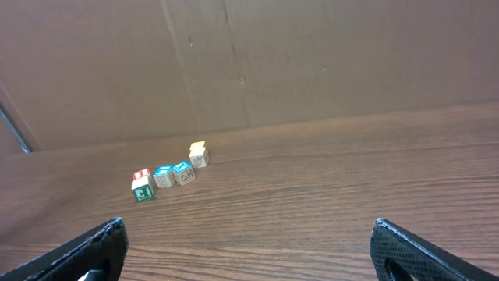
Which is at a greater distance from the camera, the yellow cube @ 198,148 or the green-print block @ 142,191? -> The yellow cube
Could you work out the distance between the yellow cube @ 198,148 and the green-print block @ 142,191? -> 13.8 centimeters
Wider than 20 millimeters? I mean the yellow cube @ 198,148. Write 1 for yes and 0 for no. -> 1
